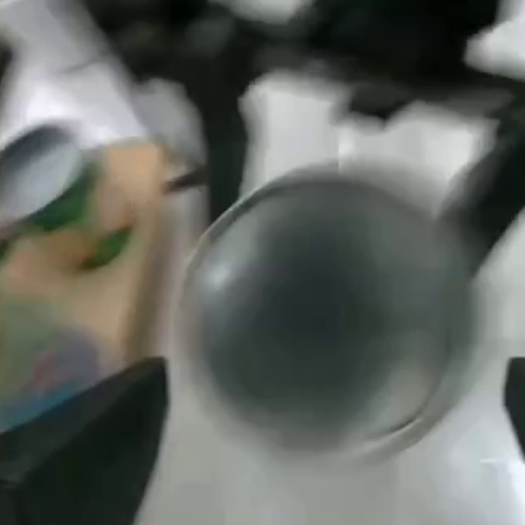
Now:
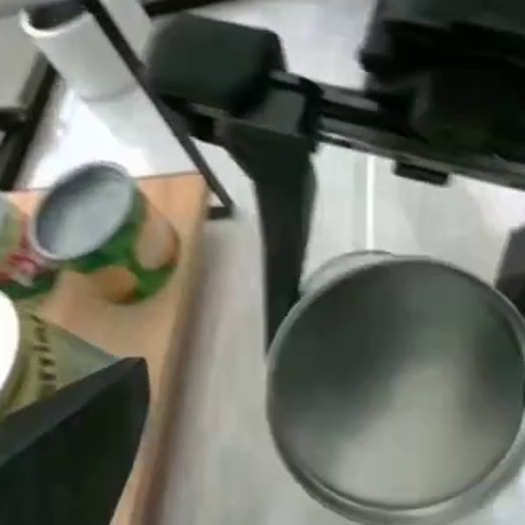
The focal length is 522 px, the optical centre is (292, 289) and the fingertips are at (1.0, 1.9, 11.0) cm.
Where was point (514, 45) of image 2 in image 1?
out of view
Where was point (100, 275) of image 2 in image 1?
[51, 237]
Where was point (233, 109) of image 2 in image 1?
[164, 23]
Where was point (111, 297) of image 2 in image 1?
[65, 264]
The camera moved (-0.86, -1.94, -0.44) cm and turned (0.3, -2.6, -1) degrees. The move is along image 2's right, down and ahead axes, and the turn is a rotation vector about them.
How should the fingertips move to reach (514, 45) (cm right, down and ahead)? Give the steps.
In image 1: out of view, so can't triangulate
Depth by eye: about 13.3 cm
Right of the camera = (x - centre x) * depth / focal length = (514 - 292) * 13.3 / 522 = 5.7 cm
Down from the camera = (y - centre y) * depth / focal length = (45 - 289) * 13.3 / 522 = -6.2 cm
Offset = (right, down, depth) - fingertips = (5.7, -6.2, 13.3) - (1.0, 1.9, 11.0) = (4.7, -8.1, 2.3) cm
Would closing now pinch that exact spot? no
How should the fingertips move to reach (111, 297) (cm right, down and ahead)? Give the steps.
In image 1: (65, 264)
Lens distortion: small
Corrected for the turn = (65, 264) rotated by (-0.3, 2.6, 1) degrees = (93, 263)
Parallax in y = 263 - 297 = -34 px
Pixels from centre = 263 - 289 = -26 px
Depth = (focal length * move down - pixels from centre * move ahead) / parallax = (522 * (-1.94) - (-26) * (-0.44)) / (-34) = (-1012.68 - 11.44) / (-34) = -1024.12 / (-34) = 30.1 cm
Right of the camera = (x - centre x) * depth / focal length = (111 - 292) * 30.1 / 522 = -10.4 cm
Down from the camera = (y - centre y) * depth / focal length = (297 - 289) * 30.1 / 522 = 0.5 cm
Offset = (right, down, depth) - fingertips = (-10.4, 0.5, 30.1) - (1.0, 1.9, 11.0) = (-11.4, -1.4, 19.1) cm
Would closing now pinch that exact spot? no
